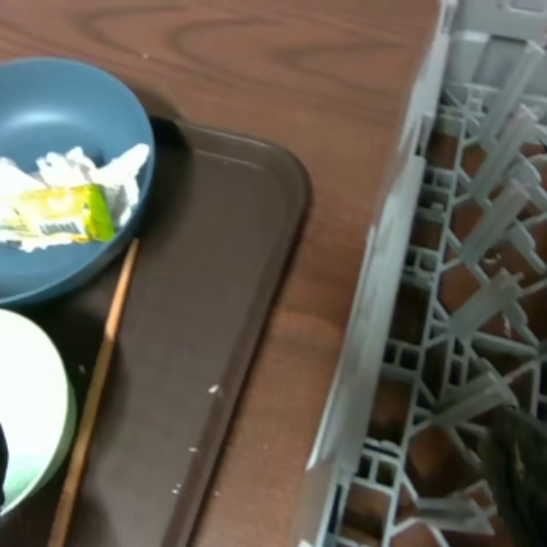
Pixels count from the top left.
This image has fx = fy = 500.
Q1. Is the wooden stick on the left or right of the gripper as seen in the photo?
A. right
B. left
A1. B

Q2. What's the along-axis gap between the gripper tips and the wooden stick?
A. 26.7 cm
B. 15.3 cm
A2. B

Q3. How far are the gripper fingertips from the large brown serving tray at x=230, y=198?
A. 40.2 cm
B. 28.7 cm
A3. B

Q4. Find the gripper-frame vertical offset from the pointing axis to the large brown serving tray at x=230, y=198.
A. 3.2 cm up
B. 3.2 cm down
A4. B

